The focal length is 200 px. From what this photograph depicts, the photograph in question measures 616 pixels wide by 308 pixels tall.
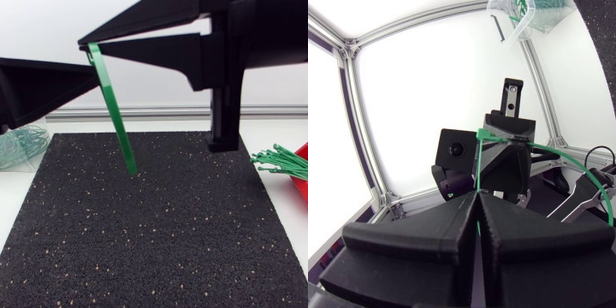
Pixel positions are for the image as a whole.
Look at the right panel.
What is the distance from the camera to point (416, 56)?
0.700 metres

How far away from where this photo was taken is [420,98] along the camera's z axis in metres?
0.725

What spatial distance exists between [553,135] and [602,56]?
43.7cm

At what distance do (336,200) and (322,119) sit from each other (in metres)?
0.268

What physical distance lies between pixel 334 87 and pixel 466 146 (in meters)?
0.690

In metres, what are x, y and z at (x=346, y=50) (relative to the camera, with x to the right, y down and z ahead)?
(-0.505, -0.426, 0.630)

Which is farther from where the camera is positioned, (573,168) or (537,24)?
(573,168)

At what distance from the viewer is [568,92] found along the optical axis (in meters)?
0.577

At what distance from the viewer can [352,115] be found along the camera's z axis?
27.19 inches

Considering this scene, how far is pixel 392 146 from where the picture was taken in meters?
0.747

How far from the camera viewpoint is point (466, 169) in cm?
21.0

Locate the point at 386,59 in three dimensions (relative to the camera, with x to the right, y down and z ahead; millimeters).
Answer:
(-322, -383, 695)

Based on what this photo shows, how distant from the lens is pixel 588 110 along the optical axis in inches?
19.82

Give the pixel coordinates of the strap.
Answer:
(479, 163)

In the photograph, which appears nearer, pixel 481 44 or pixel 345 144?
pixel 345 144

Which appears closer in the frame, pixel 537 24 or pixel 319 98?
pixel 537 24

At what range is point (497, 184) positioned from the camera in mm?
168

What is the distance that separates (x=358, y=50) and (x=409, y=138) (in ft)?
1.516
